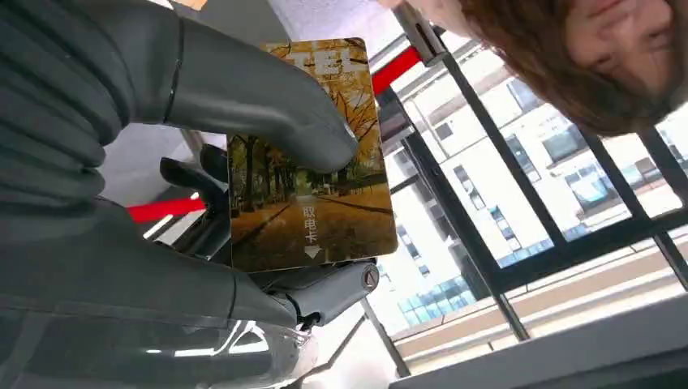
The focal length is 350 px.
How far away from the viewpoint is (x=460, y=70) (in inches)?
125.88

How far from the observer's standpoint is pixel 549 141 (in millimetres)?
2930

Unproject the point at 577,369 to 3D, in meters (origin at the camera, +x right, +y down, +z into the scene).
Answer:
(1.848, 1.374, 2.760)

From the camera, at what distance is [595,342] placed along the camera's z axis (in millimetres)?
2703

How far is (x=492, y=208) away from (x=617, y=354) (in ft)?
4.682

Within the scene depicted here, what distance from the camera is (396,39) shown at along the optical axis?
3.023 m

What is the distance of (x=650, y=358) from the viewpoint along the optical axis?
8.337ft

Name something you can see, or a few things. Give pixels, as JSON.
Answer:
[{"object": "autumn tree avenue", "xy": [308, 219]}]

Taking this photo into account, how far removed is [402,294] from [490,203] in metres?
1.365

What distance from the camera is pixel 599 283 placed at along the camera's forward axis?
3363 millimetres

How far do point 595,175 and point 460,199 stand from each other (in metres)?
1.076

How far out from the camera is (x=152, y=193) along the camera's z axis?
3.276m

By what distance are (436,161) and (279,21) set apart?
102.57 inches

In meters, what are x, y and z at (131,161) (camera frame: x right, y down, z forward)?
(-1.552, -0.260, 2.532)

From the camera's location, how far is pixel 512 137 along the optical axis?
305.7 cm
